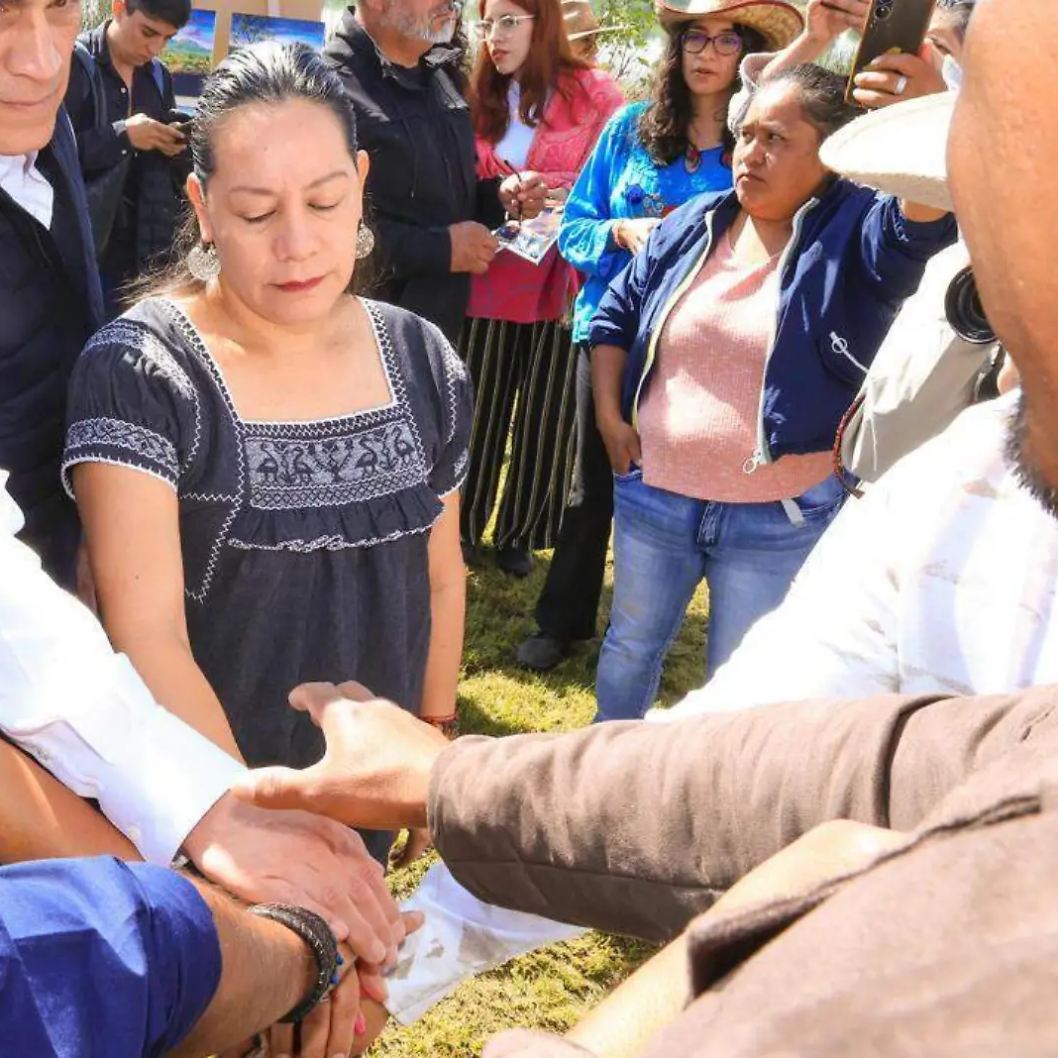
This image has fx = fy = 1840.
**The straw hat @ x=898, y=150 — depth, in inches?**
Roughly 68.7 in from the viewpoint.

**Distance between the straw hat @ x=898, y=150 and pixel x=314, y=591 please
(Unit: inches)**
Roughly 29.1 in in a straight line.

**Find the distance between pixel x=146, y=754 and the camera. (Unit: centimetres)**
The depth is 160.0 cm.

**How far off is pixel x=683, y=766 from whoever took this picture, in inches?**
That's 49.4 in.

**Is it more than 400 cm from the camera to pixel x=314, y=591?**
No

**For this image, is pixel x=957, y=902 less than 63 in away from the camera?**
Yes

